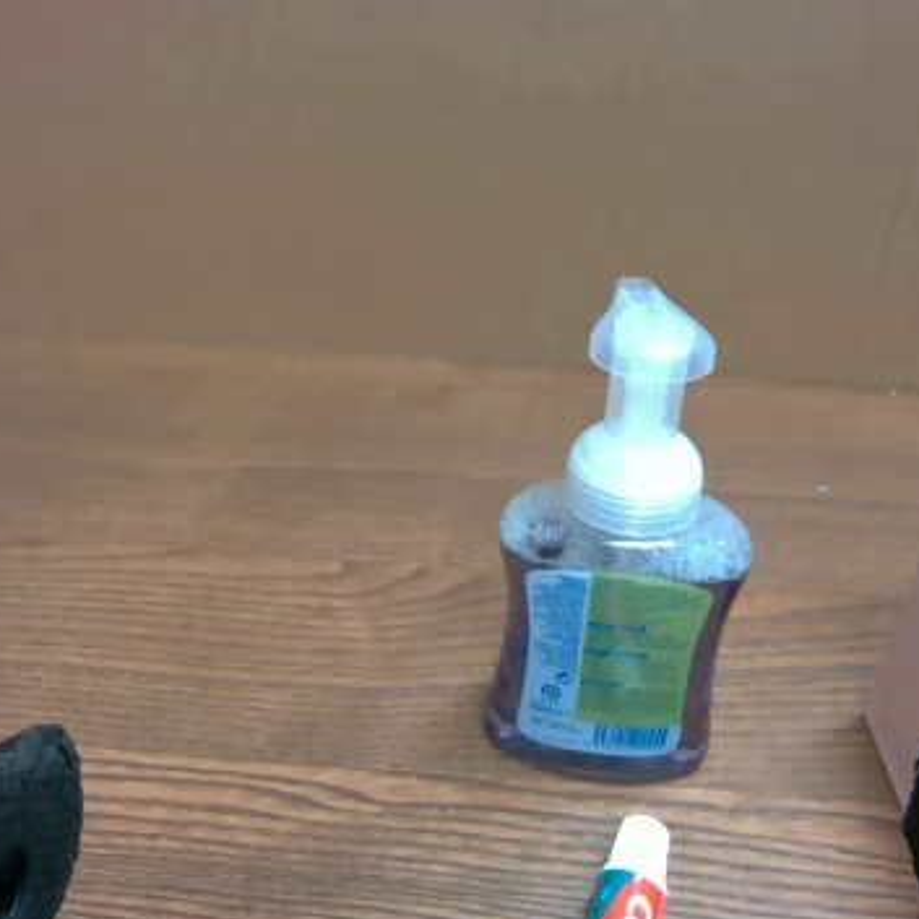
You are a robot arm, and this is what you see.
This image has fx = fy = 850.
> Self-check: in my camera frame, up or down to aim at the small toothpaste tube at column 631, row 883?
down
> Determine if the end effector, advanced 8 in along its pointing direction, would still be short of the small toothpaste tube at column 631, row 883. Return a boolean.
false
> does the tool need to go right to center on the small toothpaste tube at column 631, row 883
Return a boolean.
true
